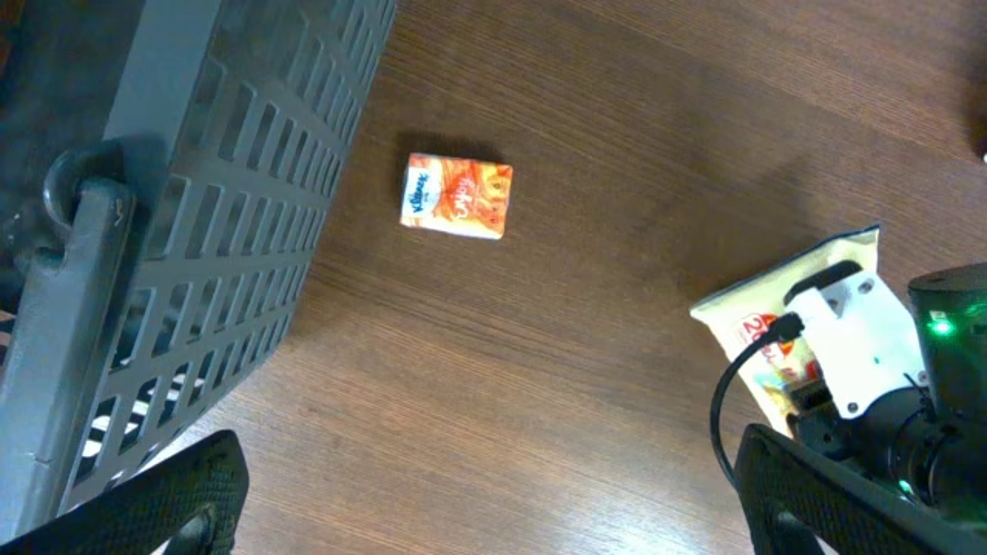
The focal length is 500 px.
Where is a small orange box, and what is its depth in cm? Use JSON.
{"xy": [457, 190], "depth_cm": 35.7}
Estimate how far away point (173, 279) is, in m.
0.17
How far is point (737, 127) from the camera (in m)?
0.39
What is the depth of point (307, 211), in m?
0.30
